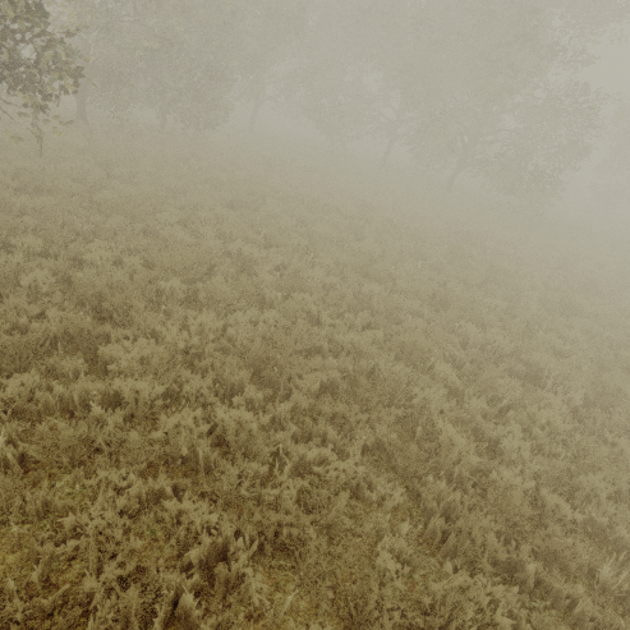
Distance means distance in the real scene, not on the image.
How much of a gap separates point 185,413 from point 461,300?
683 centimetres

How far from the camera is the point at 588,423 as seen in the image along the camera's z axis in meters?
6.69

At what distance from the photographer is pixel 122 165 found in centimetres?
1330

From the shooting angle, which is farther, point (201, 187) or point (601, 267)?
point (601, 267)

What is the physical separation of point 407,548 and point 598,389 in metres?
5.75

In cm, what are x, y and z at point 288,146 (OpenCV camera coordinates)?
(-185, -1142, 2675)

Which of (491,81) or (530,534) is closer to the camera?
(530,534)

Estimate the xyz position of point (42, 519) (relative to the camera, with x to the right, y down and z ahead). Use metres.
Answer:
(-2.50, 1.86, 3.70)

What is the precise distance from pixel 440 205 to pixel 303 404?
1757cm

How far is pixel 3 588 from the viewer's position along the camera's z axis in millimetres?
3205

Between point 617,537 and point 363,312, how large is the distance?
4636 millimetres

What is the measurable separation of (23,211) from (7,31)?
3555mm

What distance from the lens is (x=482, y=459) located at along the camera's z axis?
4968 mm

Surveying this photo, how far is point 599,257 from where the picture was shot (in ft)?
55.7

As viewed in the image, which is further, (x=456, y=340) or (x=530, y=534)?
(x=456, y=340)

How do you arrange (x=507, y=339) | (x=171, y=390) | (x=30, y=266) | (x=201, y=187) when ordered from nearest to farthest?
(x=171, y=390) < (x=30, y=266) < (x=507, y=339) < (x=201, y=187)

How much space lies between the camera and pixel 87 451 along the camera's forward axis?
4330mm

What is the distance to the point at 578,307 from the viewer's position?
11.2 meters

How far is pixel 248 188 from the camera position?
1450cm

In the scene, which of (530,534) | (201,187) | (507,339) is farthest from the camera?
(201,187)

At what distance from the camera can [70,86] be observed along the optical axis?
26.6ft

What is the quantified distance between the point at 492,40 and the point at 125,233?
17.0 m

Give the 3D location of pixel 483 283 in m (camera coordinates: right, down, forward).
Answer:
(4.80, -0.96, 12.10)
